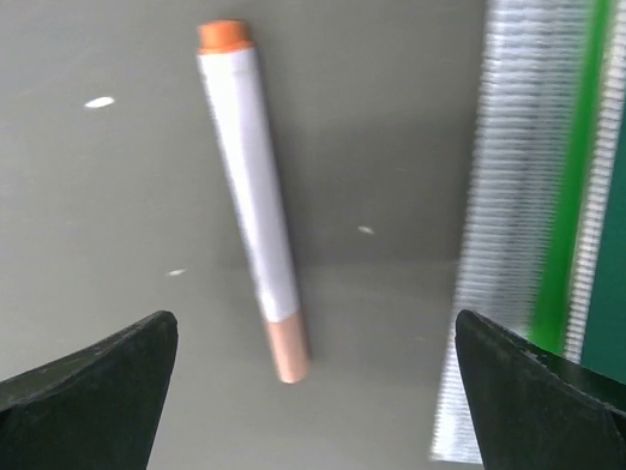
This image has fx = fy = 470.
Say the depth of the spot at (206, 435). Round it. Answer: 22 centimetres
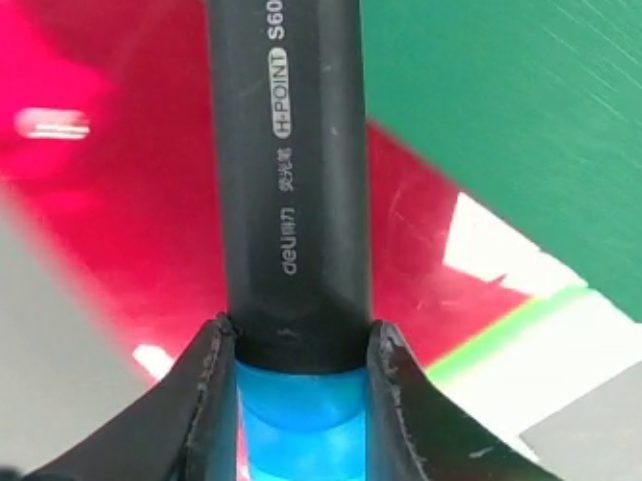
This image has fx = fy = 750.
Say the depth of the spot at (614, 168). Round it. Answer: 17 centimetres
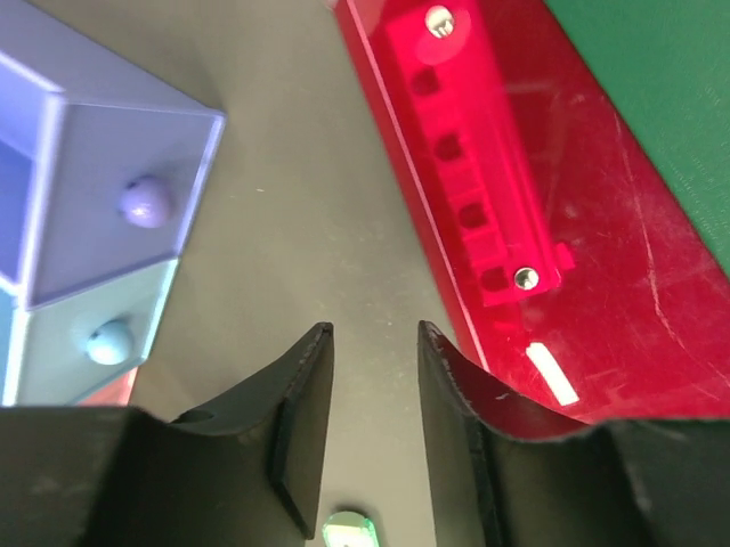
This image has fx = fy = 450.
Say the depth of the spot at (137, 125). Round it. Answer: 15 centimetres
